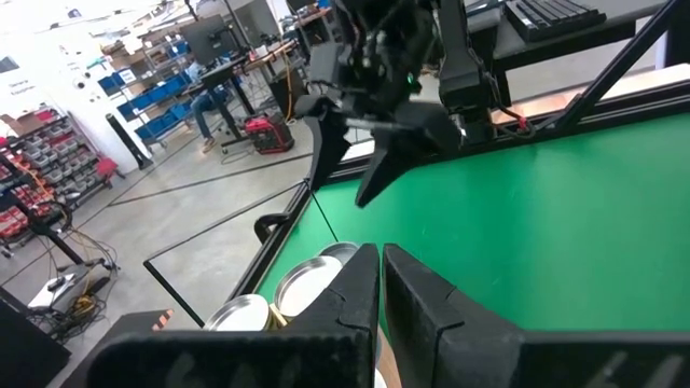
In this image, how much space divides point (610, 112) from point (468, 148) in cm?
22.8

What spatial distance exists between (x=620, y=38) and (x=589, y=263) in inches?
28.21

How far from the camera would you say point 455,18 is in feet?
1.761

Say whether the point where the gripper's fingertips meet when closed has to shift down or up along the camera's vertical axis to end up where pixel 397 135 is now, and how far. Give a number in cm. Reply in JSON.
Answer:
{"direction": "up", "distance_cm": 7.3}

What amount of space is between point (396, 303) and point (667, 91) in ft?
2.350

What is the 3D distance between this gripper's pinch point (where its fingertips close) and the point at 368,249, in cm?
1.2

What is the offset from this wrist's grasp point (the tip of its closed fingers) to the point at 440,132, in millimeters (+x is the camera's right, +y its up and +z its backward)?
(67, 74, -183)

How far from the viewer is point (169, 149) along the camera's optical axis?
560.3 cm

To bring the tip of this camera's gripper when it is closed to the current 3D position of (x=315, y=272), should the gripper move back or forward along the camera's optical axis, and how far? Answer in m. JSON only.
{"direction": "forward", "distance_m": 0.208}

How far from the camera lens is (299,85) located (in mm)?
4491

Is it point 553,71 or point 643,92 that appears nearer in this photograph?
point 643,92

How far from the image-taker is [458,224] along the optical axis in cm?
50.8

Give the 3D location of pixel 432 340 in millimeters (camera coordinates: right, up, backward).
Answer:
(15, -25, -60)

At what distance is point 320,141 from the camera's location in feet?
1.243

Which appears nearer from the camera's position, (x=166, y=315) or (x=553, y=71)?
(x=166, y=315)

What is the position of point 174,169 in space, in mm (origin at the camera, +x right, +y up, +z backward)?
(-2437, 383, -4875)

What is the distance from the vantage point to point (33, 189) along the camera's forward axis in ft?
8.863

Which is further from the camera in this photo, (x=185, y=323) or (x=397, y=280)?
(x=185, y=323)

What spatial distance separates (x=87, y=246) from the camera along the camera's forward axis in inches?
129.51

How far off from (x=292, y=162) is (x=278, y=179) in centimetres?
28.0

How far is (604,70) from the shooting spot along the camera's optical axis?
1.799 feet

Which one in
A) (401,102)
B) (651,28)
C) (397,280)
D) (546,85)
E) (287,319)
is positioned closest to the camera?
(397,280)

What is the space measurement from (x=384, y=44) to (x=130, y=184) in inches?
224.61

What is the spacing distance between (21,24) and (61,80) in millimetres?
701

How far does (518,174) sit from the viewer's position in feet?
1.813

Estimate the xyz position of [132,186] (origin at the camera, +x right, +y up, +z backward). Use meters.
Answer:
(-3.105, 0.145, -4.990)

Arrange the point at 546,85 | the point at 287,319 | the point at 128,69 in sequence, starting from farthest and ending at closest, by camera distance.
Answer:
the point at 128,69, the point at 546,85, the point at 287,319
